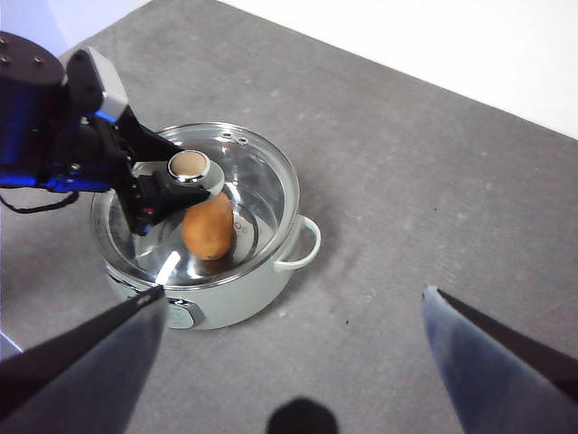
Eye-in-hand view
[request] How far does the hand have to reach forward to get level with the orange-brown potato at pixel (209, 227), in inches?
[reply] 13.2 inches along the approach axis.
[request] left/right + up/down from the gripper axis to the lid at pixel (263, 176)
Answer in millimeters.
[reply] To center the lid at pixel (263, 176) on the tool axis, the gripper moves 41 millimeters left and 70 millimeters down.
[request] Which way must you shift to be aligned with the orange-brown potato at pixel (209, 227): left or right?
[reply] The answer is left.
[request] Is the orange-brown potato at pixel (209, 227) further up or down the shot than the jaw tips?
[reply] The orange-brown potato at pixel (209, 227) is further up in the shot.
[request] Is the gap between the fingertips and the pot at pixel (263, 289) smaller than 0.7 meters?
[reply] yes
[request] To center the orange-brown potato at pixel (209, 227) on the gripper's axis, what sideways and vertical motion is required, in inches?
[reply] It's 4.0 inches left and 4.6 inches down in the gripper's frame.
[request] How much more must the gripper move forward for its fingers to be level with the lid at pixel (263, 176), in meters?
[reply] Approximately 0.392 meters.
